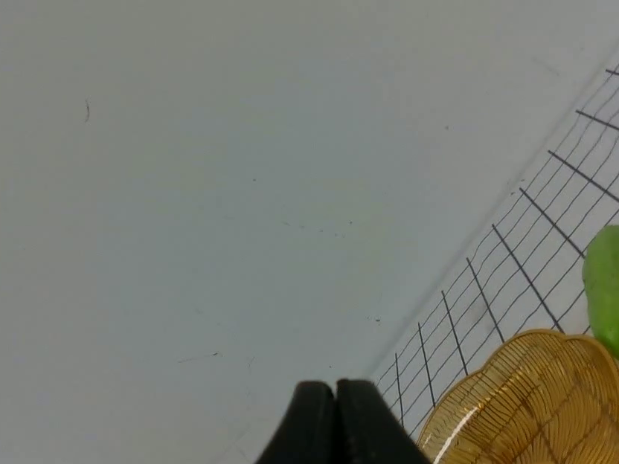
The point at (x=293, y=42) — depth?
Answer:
~70.0 cm.
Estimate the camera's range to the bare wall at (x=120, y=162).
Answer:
~74.5 cm.
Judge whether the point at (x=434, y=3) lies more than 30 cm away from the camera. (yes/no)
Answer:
Yes.
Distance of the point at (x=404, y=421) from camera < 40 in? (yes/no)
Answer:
Yes.
